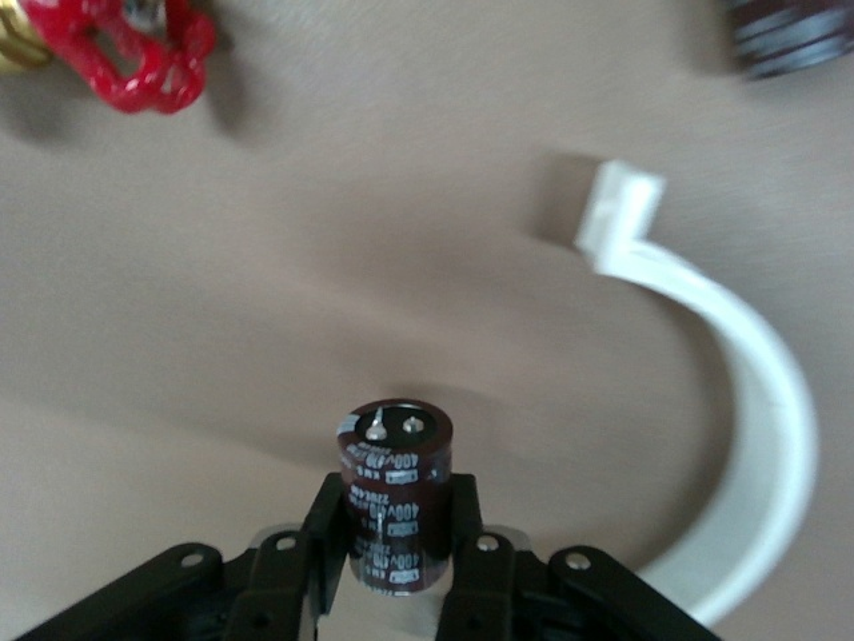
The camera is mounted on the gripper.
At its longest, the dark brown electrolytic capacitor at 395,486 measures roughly 5.3 cm.
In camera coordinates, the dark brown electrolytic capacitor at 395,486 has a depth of 13.1 cm.
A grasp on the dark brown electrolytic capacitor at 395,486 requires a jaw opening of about 2.9 cm.
